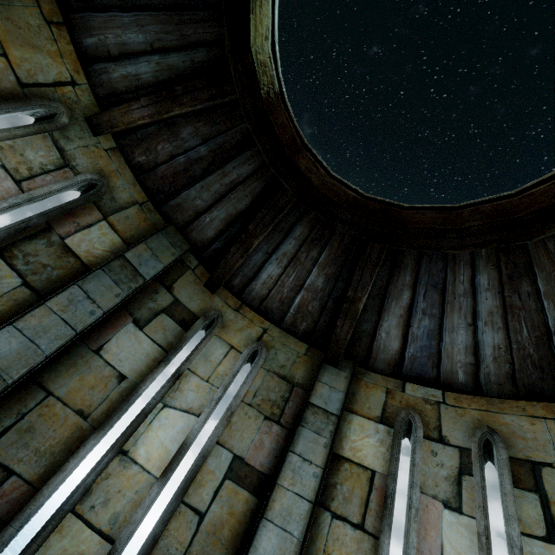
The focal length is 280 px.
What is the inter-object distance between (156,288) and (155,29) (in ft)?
10.5

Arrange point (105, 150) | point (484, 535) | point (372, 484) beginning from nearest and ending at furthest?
point (484, 535) → point (372, 484) → point (105, 150)

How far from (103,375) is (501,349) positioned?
16.3 ft

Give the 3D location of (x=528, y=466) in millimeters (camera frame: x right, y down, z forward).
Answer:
(2864, 2152, 3166)

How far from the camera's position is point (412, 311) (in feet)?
12.0

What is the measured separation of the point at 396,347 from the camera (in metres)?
4.13

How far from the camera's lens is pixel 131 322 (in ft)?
12.8

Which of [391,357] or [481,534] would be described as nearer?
[481,534]

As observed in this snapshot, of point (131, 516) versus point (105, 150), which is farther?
point (105, 150)

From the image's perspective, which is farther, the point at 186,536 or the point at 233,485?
the point at 233,485

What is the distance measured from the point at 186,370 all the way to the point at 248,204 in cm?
255

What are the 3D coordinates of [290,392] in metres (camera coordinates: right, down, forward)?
(0.20, 1.79, 4.32)

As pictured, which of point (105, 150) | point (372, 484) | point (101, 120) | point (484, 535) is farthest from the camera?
point (105, 150)

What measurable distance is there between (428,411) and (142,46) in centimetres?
598

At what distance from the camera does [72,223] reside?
3.69 meters

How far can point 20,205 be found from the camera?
10.7 ft

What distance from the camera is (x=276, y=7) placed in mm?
2553

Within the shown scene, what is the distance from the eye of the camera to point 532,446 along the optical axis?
10.8 feet

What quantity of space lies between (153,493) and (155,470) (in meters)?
0.22

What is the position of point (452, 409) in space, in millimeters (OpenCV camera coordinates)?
(2502, 1893, 3973)

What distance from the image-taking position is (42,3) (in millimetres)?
3201

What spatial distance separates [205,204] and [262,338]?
7.94 feet

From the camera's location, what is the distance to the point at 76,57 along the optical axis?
11.9ft
